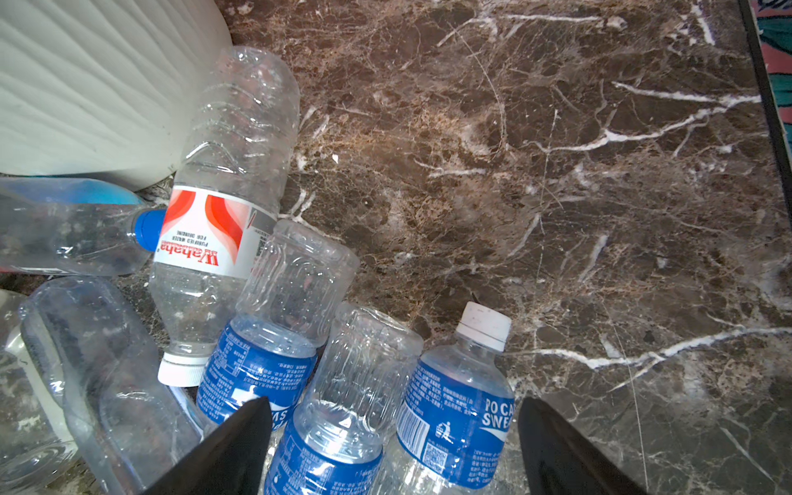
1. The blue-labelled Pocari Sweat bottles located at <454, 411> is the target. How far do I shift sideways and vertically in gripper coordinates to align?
Move 35 millimeters to the right and 52 millimeters down.
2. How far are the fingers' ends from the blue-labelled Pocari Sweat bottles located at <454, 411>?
Estimated at 74 millimeters.
